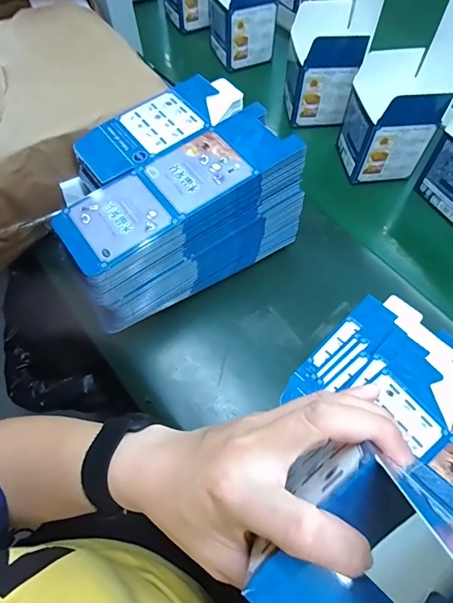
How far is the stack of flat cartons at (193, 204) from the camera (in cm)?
43.8
